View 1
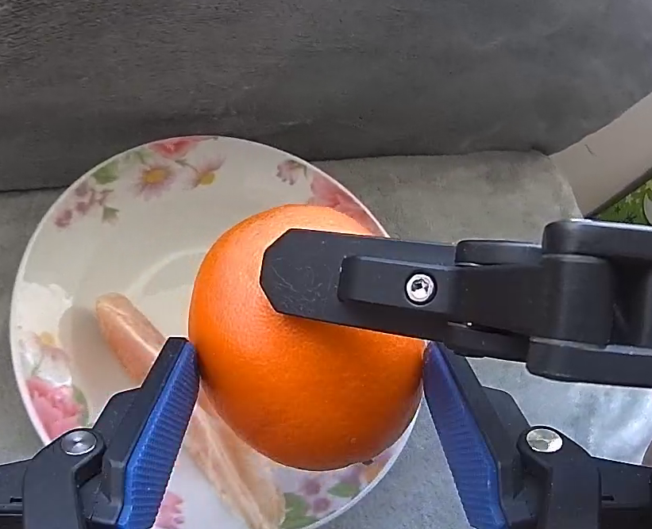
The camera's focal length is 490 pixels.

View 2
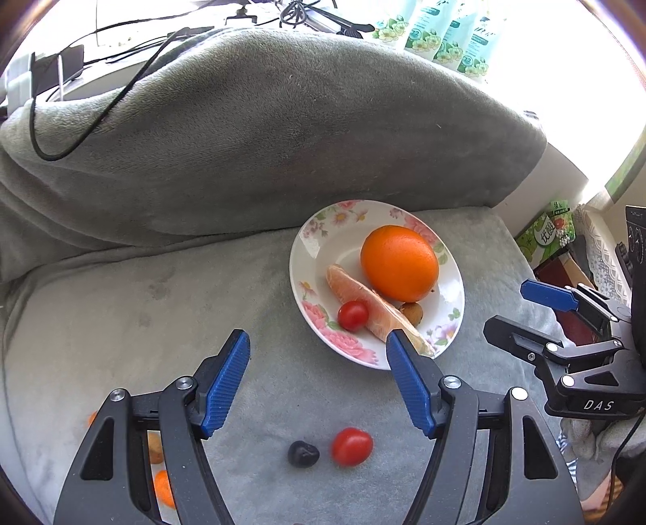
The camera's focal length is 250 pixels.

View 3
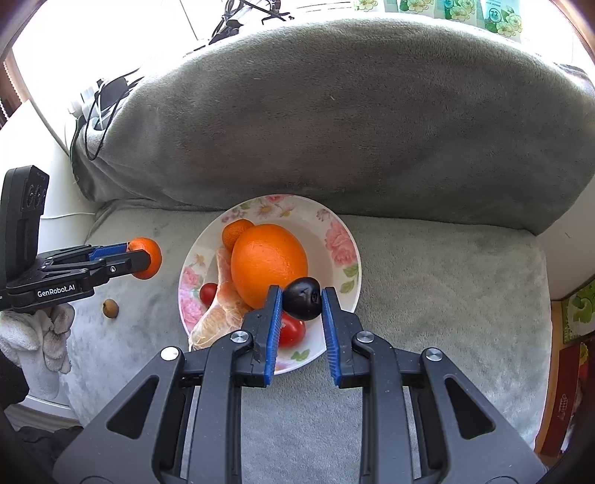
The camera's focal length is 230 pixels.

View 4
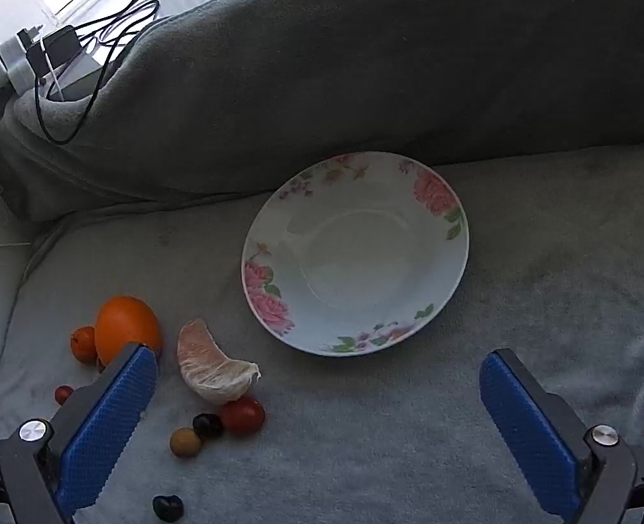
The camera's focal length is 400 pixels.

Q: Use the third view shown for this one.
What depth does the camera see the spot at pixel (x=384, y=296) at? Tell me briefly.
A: The spot at pixel (x=384, y=296) sits 18.9 centimeters from the camera.
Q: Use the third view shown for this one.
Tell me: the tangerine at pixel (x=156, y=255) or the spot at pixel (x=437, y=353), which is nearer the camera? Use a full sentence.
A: Of the tangerine at pixel (x=156, y=255) and the spot at pixel (x=437, y=353), the camera is closer to the spot at pixel (x=437, y=353).
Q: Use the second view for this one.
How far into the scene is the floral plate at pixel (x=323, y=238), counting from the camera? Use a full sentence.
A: The camera is separated from the floral plate at pixel (x=323, y=238) by 24.2 centimeters.
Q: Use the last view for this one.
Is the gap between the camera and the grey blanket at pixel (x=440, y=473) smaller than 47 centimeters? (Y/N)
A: Y
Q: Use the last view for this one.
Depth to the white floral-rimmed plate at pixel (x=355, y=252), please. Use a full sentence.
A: The white floral-rimmed plate at pixel (x=355, y=252) is at a depth of 32.1 centimeters.
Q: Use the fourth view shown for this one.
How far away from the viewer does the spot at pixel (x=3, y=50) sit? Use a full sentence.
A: Seen from the camera, the spot at pixel (x=3, y=50) lies at a depth of 29.4 centimeters.
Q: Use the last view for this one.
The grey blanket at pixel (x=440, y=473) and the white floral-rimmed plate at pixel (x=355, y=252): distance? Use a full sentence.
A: In the real scene, the grey blanket at pixel (x=440, y=473) and the white floral-rimmed plate at pixel (x=355, y=252) are separated by 18.3 centimeters, point to point.
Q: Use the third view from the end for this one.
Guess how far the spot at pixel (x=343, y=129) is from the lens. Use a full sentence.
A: The spot at pixel (x=343, y=129) has a depth from the camera of 17.1 centimeters.
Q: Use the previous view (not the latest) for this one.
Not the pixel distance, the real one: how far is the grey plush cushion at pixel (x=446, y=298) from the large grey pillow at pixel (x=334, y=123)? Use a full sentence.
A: Measured point to point, the grey plush cushion at pixel (x=446, y=298) and the large grey pillow at pixel (x=334, y=123) are 17.6 centimeters apart.
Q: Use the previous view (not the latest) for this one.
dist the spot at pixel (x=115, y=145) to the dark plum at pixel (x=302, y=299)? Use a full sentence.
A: The dark plum at pixel (x=302, y=299) lies at a distance from the spot at pixel (x=115, y=145) of about 26.9 centimeters.
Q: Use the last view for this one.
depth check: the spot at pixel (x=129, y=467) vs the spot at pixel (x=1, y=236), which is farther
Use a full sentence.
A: Of the two, the spot at pixel (x=129, y=467) and the spot at pixel (x=1, y=236), the farther is the spot at pixel (x=1, y=236).
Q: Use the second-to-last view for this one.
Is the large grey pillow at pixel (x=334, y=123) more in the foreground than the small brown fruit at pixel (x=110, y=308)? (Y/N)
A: Y
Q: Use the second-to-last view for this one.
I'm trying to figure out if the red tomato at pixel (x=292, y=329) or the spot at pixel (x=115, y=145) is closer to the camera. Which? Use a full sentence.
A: Between the red tomato at pixel (x=292, y=329) and the spot at pixel (x=115, y=145), the one closer to the camera is the red tomato at pixel (x=292, y=329).
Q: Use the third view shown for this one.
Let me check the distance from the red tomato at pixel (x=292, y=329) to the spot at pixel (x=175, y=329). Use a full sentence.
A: The vector from the red tomato at pixel (x=292, y=329) to the spot at pixel (x=175, y=329) has a length of 15.4 centimeters.
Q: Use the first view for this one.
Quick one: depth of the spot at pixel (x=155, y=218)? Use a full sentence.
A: The camera sees the spot at pixel (x=155, y=218) at a depth of 21.1 centimeters.
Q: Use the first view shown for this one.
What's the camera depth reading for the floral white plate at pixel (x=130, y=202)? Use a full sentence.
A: From the lens, the floral white plate at pixel (x=130, y=202) is about 20.3 centimeters away.
